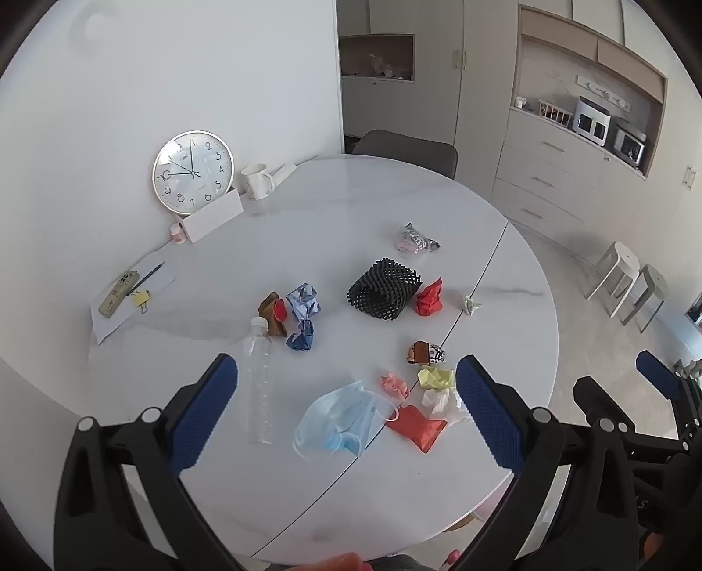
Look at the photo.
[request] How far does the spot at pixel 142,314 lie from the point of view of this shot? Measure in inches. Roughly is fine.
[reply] 21
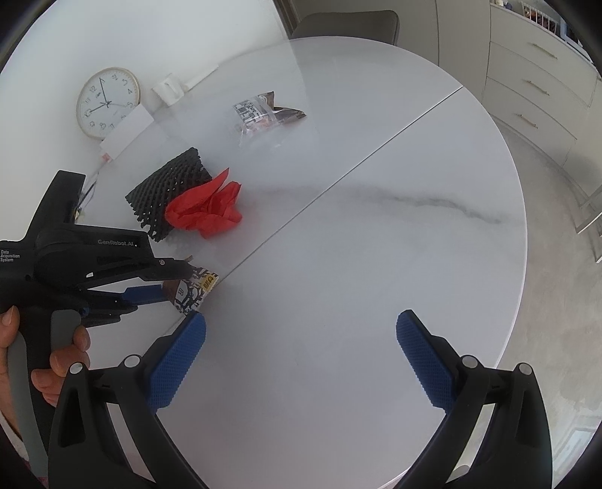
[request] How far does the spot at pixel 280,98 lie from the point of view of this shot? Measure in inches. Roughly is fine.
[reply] 14
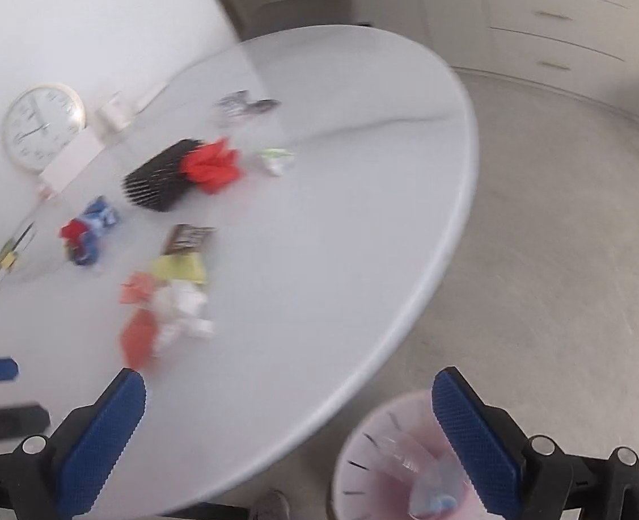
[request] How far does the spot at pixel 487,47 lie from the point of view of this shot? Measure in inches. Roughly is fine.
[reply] 61
